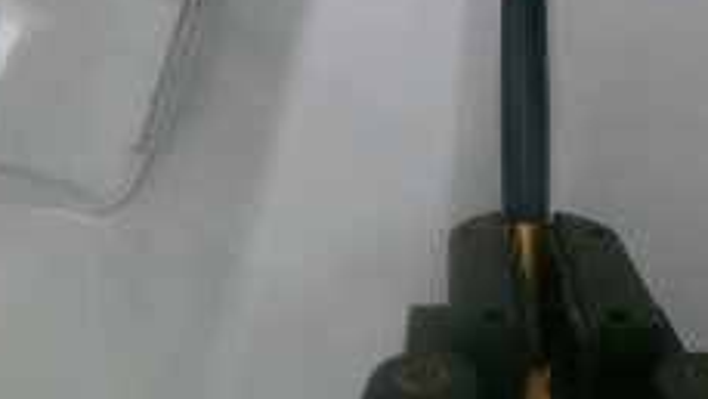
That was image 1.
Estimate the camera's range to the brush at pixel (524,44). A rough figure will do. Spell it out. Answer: eleven centimetres
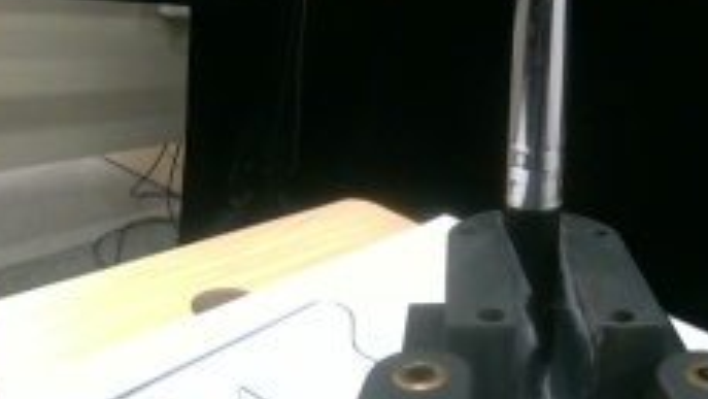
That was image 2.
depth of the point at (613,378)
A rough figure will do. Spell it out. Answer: seven centimetres
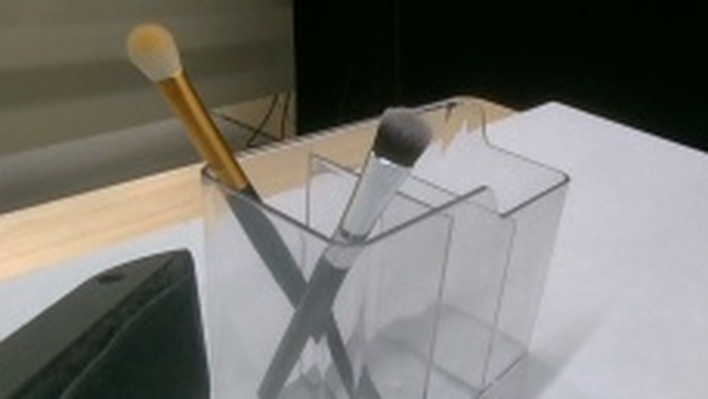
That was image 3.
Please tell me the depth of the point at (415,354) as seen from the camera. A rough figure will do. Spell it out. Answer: twenty-one centimetres
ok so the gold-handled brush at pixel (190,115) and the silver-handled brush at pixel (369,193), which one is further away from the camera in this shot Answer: the gold-handled brush
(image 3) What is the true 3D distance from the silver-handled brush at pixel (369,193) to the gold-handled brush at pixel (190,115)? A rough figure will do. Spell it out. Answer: six centimetres
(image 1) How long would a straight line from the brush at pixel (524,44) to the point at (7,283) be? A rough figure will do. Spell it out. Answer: ten centimetres
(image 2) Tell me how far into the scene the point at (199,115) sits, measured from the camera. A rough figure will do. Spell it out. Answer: one hundred forty centimetres
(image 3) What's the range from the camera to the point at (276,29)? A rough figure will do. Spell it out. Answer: one hundred eighty-five centimetres
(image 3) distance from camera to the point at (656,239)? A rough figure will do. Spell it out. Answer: thirty-nine centimetres
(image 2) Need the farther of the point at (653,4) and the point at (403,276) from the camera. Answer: the point at (653,4)
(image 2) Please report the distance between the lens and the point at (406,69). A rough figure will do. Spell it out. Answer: one hundred thirty-six centimetres
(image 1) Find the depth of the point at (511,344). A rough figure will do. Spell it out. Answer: seven centimetres
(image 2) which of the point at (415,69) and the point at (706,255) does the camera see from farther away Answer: the point at (415,69)
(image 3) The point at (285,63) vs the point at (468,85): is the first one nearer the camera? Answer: nope
